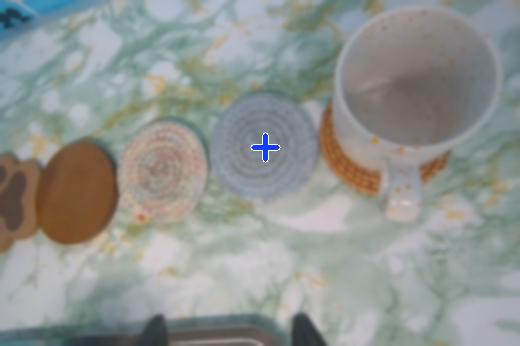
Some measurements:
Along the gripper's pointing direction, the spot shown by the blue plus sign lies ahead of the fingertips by 21.0 cm.
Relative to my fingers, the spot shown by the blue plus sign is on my right.
